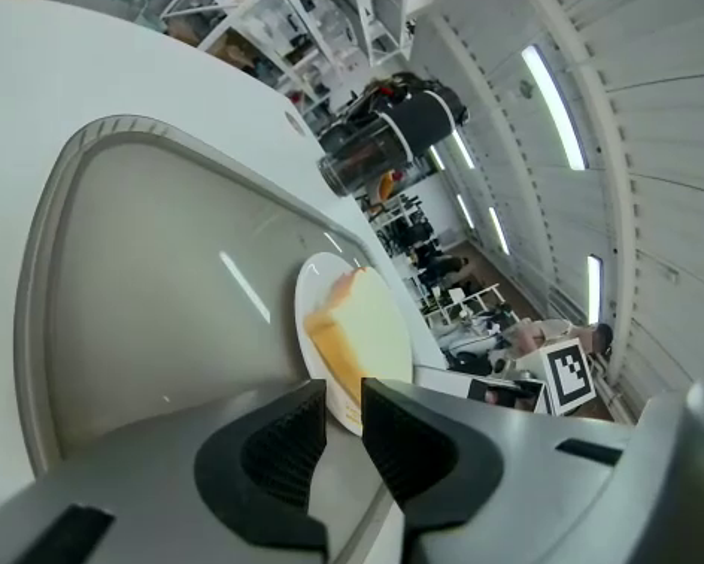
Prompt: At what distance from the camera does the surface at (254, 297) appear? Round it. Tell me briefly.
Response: Maybe 0.1 m.

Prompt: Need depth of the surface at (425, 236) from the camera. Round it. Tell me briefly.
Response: The depth is 4.2 m.

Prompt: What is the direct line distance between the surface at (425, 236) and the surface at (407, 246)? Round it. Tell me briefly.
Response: About 0.4 m.

